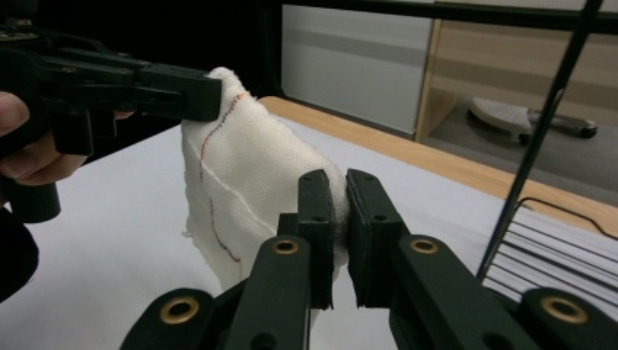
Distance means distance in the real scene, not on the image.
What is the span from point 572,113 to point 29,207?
5.026 ft

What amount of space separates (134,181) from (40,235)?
0.126 metres

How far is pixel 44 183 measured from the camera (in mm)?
191

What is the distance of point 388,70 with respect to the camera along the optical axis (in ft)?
5.034

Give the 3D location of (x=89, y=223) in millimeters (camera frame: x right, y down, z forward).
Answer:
(-277, 62, 398)

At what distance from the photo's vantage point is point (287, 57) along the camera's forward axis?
1.909 meters

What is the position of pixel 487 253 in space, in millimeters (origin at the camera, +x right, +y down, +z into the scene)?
(141, 62, 248)

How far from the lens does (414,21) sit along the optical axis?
4.418 ft

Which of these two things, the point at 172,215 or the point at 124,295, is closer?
the point at 124,295

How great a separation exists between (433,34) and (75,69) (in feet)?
4.756

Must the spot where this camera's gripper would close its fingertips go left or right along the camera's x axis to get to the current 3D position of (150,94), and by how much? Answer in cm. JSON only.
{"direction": "left", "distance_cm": 8.9}

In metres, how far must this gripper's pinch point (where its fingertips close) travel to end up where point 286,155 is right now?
0.036

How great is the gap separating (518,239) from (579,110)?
114.7 cm

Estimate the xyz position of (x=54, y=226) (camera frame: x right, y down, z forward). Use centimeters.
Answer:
(-31.9, 6.6, 39.5)

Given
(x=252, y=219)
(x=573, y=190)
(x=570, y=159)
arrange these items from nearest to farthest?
(x=252, y=219)
(x=573, y=190)
(x=570, y=159)

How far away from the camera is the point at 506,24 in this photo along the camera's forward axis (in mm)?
888

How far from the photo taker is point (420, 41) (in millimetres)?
1373

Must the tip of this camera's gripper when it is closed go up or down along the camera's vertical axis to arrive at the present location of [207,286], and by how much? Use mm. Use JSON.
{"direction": "down", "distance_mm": 106}

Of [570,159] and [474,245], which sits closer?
[474,245]

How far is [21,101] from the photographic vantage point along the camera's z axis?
0.474 ft

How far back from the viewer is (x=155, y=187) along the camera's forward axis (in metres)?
0.454

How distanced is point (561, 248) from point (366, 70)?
1.412 m

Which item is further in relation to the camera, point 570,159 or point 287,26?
point 287,26

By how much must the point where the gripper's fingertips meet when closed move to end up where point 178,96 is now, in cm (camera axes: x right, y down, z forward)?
(-7.6, -4.7, 5.0)

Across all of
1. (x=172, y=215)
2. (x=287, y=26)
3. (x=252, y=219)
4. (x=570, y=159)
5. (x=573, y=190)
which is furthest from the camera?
(x=287, y=26)

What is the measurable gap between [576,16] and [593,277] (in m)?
0.786

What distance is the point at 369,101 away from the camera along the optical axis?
1685 millimetres
